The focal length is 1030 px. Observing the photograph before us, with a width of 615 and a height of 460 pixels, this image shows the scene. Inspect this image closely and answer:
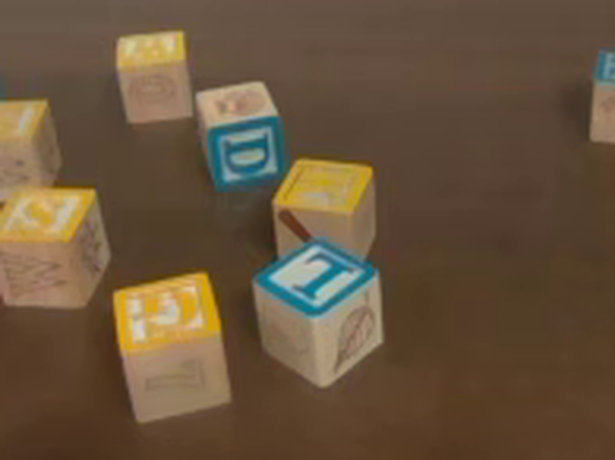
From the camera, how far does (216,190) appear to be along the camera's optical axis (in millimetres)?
445

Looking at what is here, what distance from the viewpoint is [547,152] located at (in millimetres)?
449

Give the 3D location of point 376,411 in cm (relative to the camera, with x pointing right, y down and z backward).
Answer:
(2.3, 5.7, -33.7)

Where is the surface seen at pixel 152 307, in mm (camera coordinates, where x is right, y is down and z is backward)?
(-48, 23, -340)

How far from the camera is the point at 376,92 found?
504 mm

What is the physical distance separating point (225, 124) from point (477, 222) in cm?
11.1

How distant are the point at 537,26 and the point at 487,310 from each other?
241 millimetres

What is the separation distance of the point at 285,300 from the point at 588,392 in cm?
10.3

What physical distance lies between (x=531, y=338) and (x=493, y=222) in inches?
2.71

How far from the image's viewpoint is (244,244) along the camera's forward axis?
0.41 m

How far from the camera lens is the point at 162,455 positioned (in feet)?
1.08

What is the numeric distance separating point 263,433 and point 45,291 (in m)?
0.10

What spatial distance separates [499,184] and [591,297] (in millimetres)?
80

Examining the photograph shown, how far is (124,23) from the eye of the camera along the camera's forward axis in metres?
0.58

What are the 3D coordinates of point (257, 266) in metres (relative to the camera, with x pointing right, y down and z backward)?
(-0.018, 0.013, -0.401)

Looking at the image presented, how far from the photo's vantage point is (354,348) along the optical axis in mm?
349

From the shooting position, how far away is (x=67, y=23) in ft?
1.93

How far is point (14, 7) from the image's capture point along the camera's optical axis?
612mm
